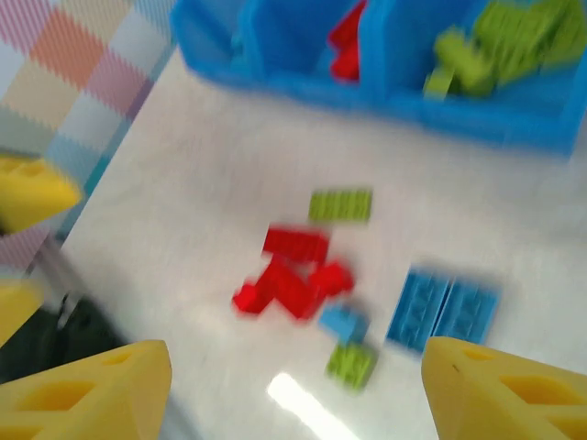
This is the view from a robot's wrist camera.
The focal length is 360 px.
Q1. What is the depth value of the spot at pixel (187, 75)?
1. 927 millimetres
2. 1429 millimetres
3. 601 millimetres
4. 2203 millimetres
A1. 3

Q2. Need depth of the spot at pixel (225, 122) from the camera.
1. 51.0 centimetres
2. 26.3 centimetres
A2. 1

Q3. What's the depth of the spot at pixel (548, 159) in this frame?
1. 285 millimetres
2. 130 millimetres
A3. 1

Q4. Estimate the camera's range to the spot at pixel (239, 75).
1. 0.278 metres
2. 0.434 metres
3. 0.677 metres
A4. 2

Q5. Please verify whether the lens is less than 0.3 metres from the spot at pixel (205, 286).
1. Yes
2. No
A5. 2

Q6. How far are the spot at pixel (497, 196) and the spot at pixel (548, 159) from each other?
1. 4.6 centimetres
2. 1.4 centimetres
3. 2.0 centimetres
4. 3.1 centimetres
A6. 1

